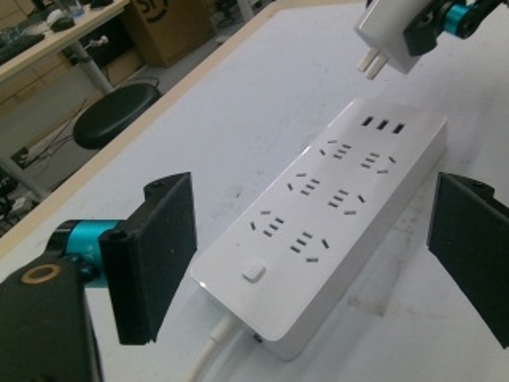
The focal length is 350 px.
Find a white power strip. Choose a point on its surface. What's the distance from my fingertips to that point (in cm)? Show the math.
Where the fingertips would meet: pixel (311, 214), depth ≈ 11.4 cm
White power strip: pixel (277, 268), depth ≈ 21.5 cm
Forward = object depth − fingertip depth = 21.5 − 11.4 = 10.1 cm
Right of the fingertips ≈ -1.2 cm
Down from the fingertips ≈ 4.1 cm
Straight-line distance = √(forward² + right² + down²) = √(10.1² + (-1.2)² + 4.1²) = 11.0 cm
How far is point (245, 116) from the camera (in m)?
0.408
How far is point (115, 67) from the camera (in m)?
2.447
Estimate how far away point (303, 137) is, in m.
0.349
